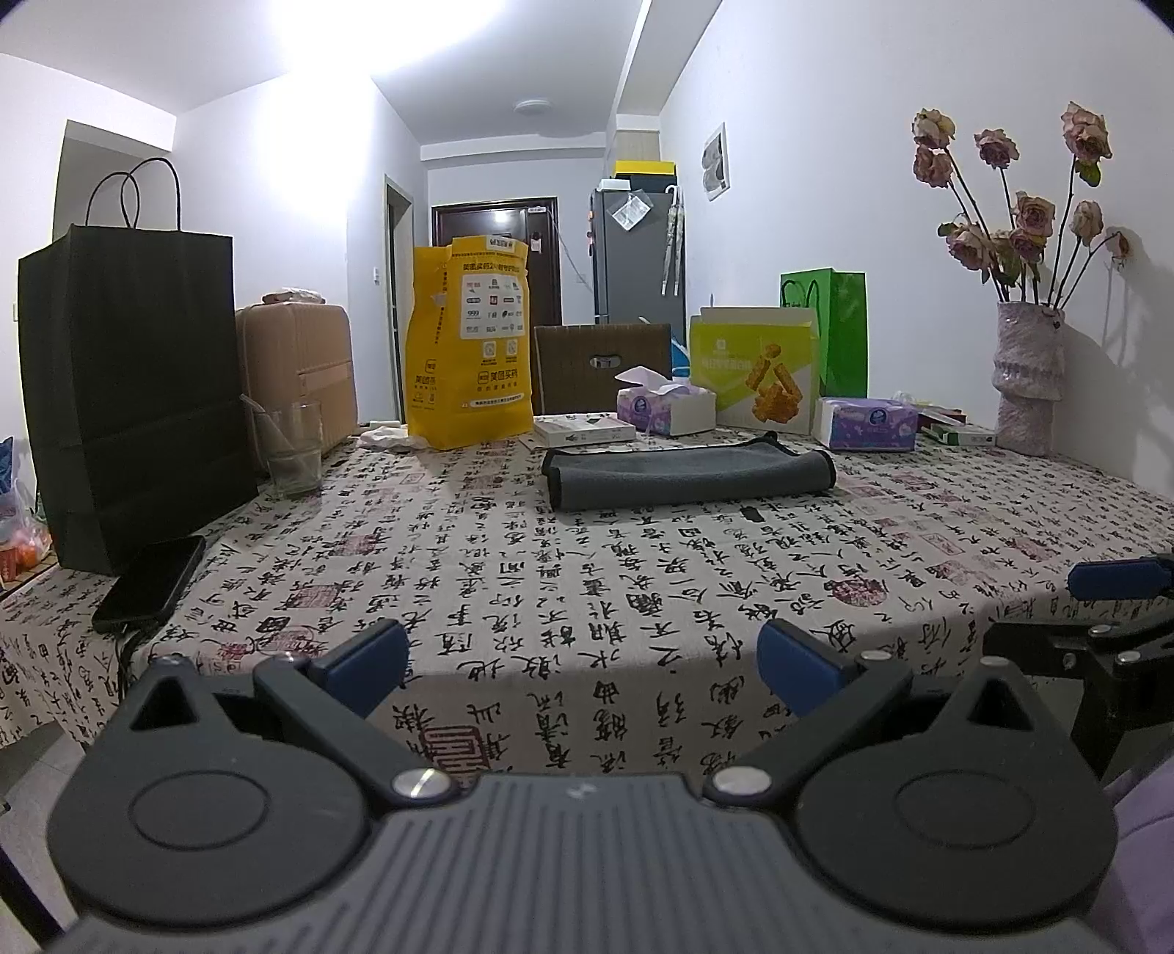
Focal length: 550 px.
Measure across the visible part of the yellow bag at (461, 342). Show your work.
Physical size ≈ 19.5 cm
Edges: (404, 342), (530, 342)
Size in pixels = 530 − 404 = 126 px
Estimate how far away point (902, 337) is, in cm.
117.2
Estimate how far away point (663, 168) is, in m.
3.161
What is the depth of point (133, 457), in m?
0.387
